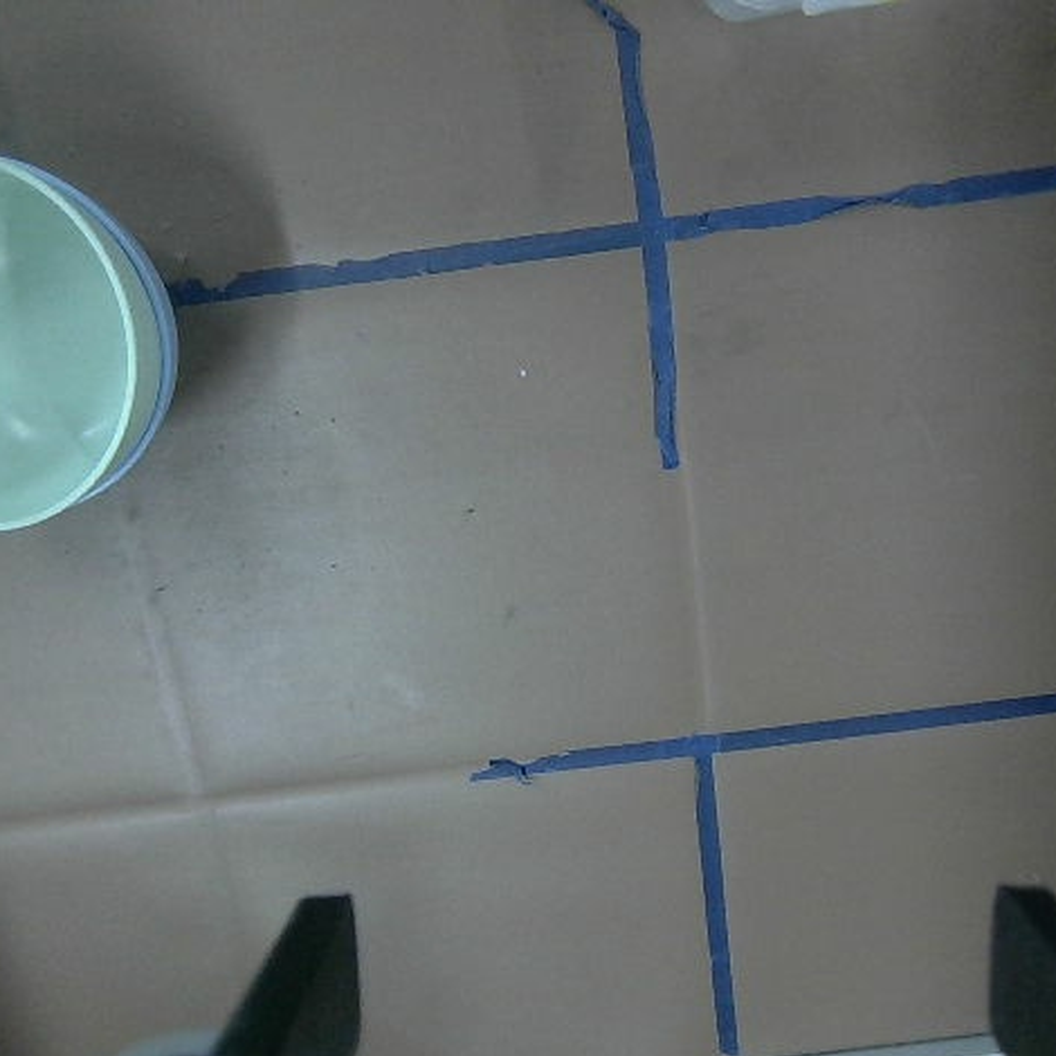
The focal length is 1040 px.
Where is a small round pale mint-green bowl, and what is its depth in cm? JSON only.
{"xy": [19, 313], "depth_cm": 43.0}
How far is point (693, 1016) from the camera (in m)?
0.544
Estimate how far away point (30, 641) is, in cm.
47.9
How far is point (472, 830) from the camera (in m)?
0.510
